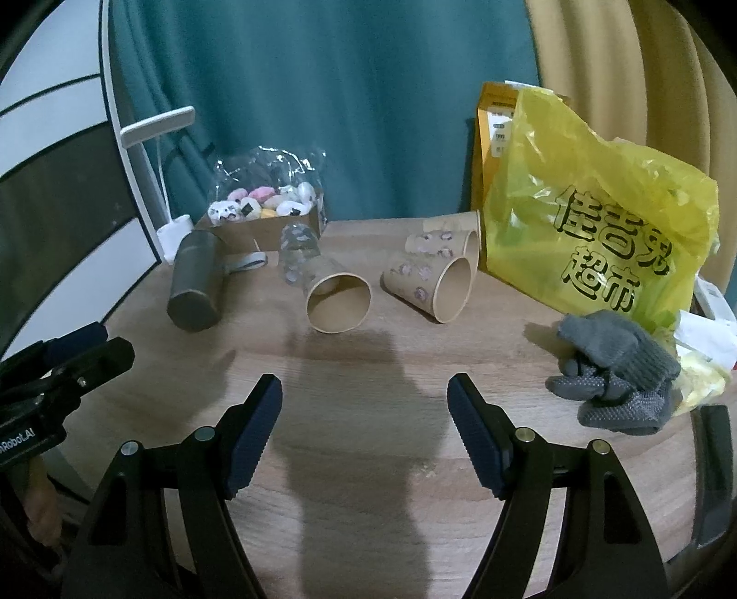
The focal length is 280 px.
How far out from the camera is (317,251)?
15.04 inches

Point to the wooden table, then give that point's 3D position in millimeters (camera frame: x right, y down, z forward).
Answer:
(369, 461), at (4, 122, 193)

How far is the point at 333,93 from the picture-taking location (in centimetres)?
39.9

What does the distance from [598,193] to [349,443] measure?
1.190ft

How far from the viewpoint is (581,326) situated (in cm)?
19.3

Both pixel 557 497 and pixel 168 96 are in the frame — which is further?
pixel 168 96

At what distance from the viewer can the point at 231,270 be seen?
1.424 ft

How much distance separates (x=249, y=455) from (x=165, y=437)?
231 millimetres

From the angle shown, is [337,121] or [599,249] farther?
[337,121]

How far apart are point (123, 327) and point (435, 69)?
0.664 metres

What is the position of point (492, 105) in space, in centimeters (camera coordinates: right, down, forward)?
(18.1, -27.8, 30.3)

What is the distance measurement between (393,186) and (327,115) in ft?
0.600

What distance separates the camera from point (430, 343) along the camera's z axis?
279mm

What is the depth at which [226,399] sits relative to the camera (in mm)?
248

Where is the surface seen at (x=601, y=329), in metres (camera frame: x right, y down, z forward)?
(0.209, 0.025, 0.185)

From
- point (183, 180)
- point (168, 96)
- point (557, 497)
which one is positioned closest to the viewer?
point (557, 497)

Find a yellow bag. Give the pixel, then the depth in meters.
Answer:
(594, 221), 0.235 meters

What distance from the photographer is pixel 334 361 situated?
27.7cm

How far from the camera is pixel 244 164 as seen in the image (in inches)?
17.49
